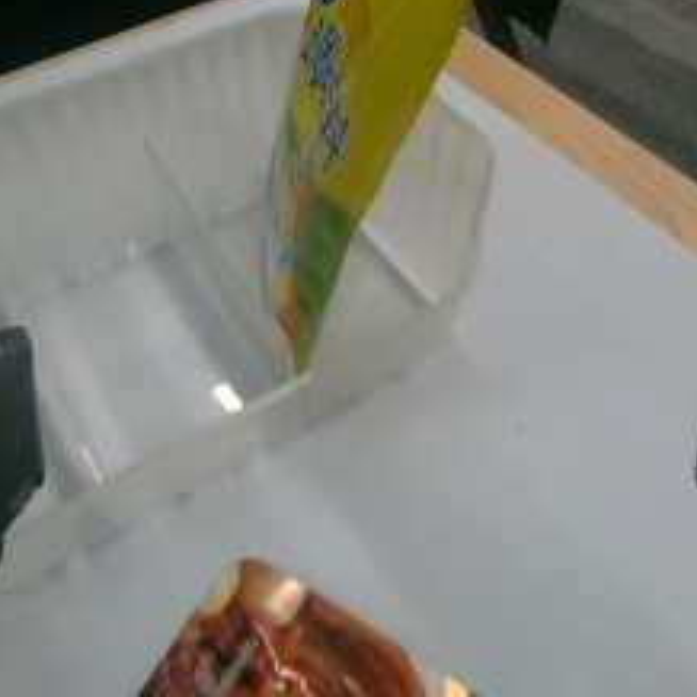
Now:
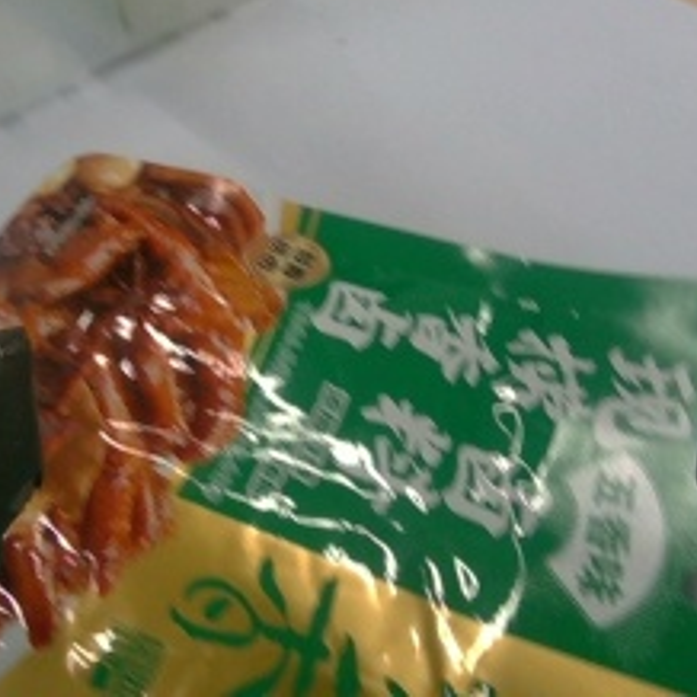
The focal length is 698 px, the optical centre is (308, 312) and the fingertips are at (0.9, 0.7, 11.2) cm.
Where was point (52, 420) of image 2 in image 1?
out of view
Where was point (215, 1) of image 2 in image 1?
[396, 365]
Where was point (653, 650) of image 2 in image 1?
out of view
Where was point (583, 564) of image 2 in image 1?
out of view
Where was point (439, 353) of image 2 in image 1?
out of view
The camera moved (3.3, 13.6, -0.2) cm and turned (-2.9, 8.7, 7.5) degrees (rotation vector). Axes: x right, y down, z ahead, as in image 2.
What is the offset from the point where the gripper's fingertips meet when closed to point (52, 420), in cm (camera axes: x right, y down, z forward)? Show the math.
Same point in image 1: out of view, so can't triangulate
Estimated depth ≈ 17.9 cm
Right of the camera = (x − centre x) × depth / focal length = (52 − 308) × 17.9 / 698 = -6.6 cm
Down from the camera = (y − centre y) × depth / focal length = (420 − 312) × 17.9 / 698 = 2.8 cm
Offset = (right, down, depth) − fingertips = (-6.6, 2.8, 17.9) − (0.9, 0.7, 11.2) = (-7.5, 2.1, 6.7) cm
Would the fingertips close on that exact spot? no
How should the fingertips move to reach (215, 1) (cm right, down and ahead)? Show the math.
Same point in image 1: (396, 365)
Lens distortion: small
With the camera's turn undone = (396, 365) rotated by (2.9, -8.7, -7.5) degrees = (294, 324)
Shift in y = 324 − 1 = 323 px
Pixels from centre = 324 − 312 = 12 px
Depth = (focal length × move down − pixels from centre × move ahead) / shift = (698 × 13.6 − 12 × (-0.2)) / 323 = (9492.8 − (-2.4)) / 323 = 9495.2 / 323 = 29.4 cm
Right of the camera = (x − centre x) × depth / focal length = (215 − 308) × 29.4 / 698 = -3.9 cm
Down from the camera = (y − centre y) × depth / focal length = (1 − 312) × 29.4 / 698 = -13.1 cm
Offset = (right, down, depth) − fingertips = (-3.9, -13.1, 29.4) − (0.9, 0.7, 11.2) = (-4.8, -13.8, 18.2) cm
Would the fingertips close on that exact spot? no
